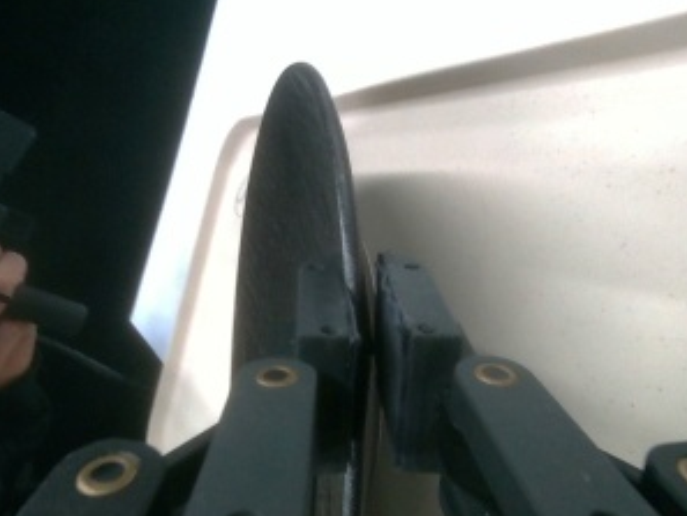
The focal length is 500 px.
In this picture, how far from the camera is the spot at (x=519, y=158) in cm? 16.1
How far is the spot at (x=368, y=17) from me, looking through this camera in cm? 26.3
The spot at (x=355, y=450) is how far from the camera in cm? 8.4
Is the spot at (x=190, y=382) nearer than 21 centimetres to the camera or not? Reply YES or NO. NO.
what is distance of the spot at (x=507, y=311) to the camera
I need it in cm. 15.3
